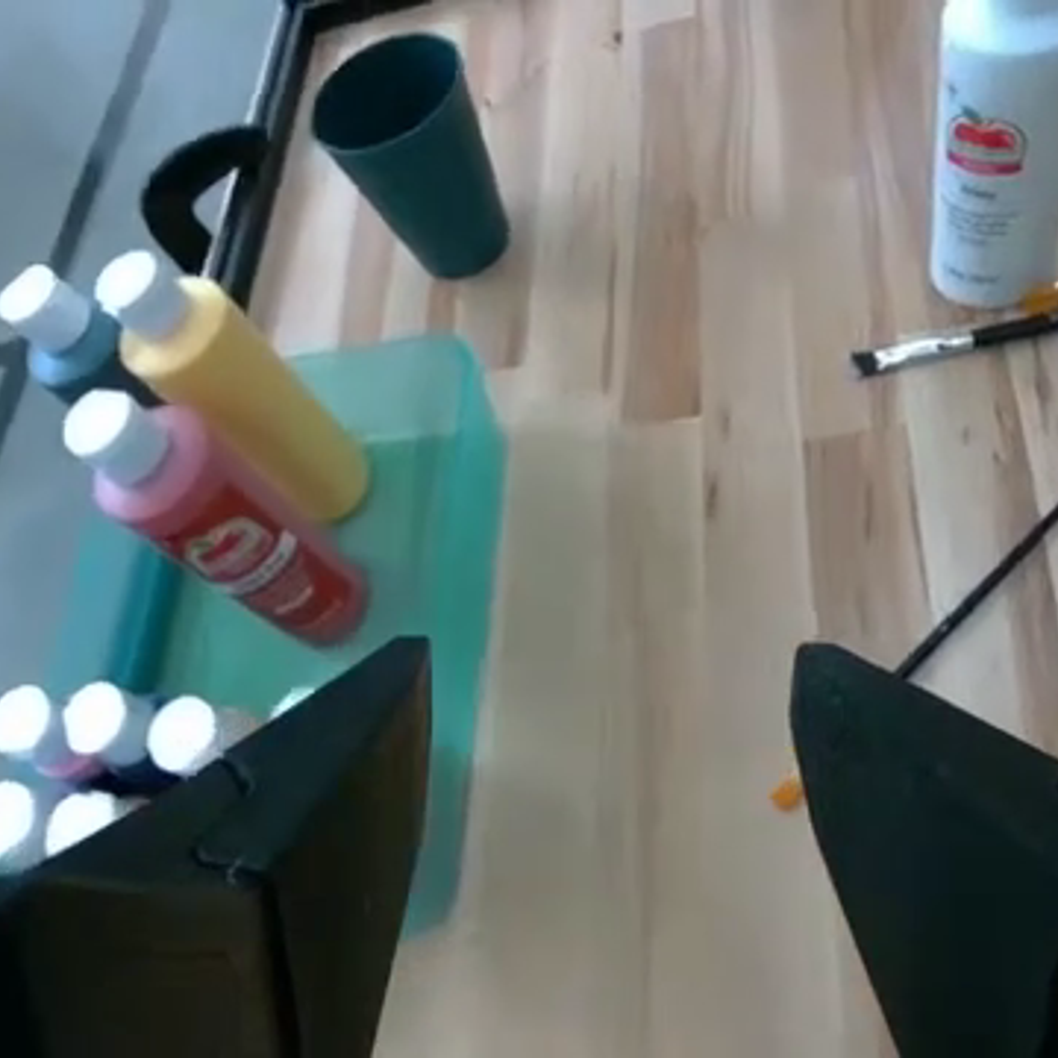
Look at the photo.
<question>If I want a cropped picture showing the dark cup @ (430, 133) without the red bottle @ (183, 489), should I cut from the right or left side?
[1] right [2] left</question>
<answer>2</answer>
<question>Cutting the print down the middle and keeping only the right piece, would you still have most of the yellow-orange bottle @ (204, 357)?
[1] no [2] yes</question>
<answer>1</answer>
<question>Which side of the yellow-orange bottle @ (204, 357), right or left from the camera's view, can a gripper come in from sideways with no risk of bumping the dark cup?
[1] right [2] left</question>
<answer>2</answer>
